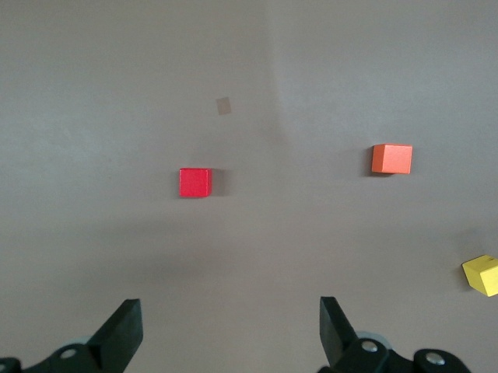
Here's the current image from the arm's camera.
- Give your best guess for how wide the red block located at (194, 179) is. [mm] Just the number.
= 55
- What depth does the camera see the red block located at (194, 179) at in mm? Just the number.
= 519
